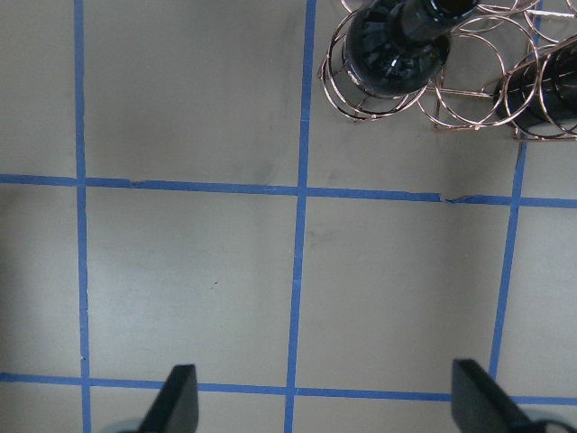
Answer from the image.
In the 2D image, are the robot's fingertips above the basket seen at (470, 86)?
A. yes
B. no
B. no
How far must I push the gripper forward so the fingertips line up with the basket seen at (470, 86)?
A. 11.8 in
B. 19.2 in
A. 11.8 in
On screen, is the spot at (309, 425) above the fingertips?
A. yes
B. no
B. no
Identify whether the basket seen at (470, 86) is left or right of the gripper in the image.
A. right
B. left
A. right
